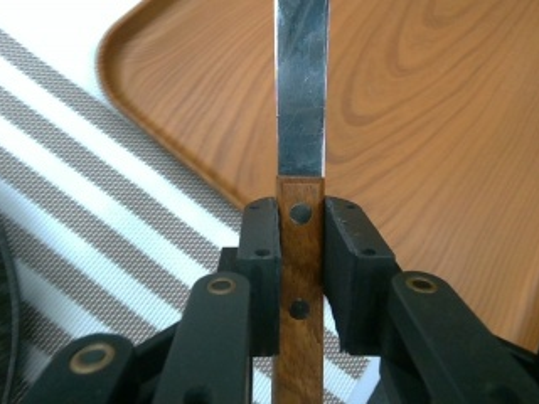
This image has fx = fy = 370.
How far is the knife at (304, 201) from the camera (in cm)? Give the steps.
True size ≈ 1.1 cm
Endpoints: (279, 201), (323, 202)
Size in the image = √((323 - 279)² + (202 - 201)²) = 44 px
Depth = focal length · true size / size in the image = 370 · 1.1 / 44 = 9.3 cm
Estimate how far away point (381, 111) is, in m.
0.206
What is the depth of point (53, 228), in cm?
16.6
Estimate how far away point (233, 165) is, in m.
0.181
